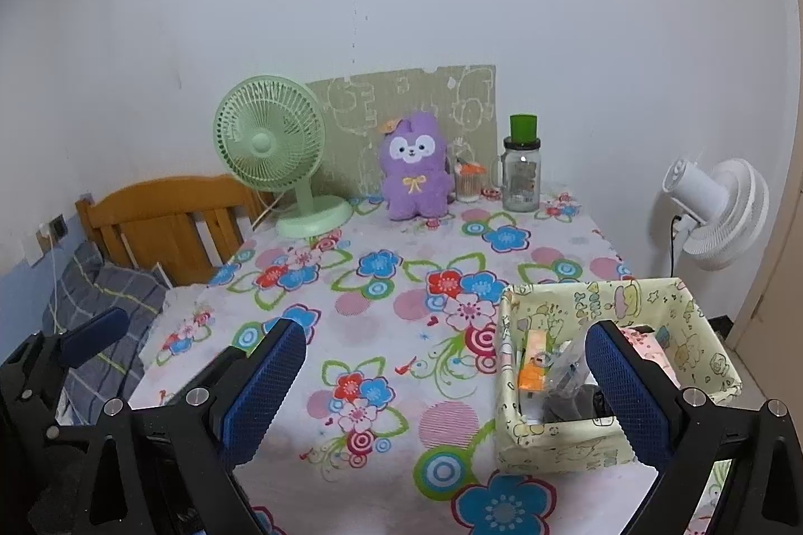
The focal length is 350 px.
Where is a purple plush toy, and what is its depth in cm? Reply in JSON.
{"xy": [415, 166], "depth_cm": 66.1}
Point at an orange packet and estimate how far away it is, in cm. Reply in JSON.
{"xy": [531, 368], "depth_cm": 27.4}
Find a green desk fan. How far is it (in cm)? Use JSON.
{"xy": [274, 155], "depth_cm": 52.9}
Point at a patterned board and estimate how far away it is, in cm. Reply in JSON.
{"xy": [425, 94], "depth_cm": 70.7}
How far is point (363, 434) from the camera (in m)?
0.284
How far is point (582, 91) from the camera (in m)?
0.697
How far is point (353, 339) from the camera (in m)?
0.404
